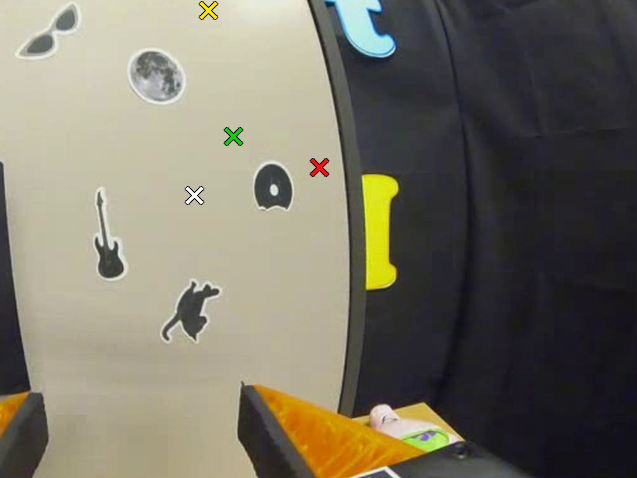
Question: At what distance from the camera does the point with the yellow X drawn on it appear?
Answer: 315 mm

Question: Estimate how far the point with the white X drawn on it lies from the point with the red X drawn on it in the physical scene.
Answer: 140 mm

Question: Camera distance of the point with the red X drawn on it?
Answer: 402 mm

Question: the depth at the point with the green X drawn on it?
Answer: 339 mm

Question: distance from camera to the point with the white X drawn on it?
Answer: 315 mm

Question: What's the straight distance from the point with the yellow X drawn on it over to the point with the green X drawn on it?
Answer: 140 mm

